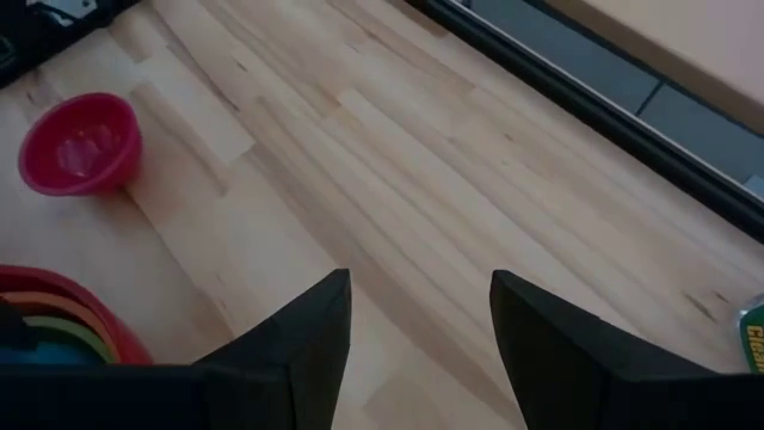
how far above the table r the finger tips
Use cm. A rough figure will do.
To bring its tips level with the table, the hand must descend 24 centimeters.

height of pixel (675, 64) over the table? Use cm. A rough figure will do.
Measured up from the table, pixel (675, 64) is at 3 centimeters.

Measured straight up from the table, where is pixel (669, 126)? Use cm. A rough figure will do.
Measured up from the table, pixel (669, 126) is at 2 centimeters.

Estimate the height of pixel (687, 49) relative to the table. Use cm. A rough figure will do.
Relative to the table, the height of pixel (687, 49) is 4 centimeters.

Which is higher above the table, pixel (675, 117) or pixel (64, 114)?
The one that's higher is pixel (64, 114).

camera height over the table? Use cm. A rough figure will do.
The lens's height over the table is 35 centimeters.

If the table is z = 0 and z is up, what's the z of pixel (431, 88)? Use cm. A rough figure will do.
Relative to the table, the height of pixel (431, 88) is 0 centimeters.

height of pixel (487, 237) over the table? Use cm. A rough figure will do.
Measured up from the table, pixel (487, 237) is at 0 centimeters.

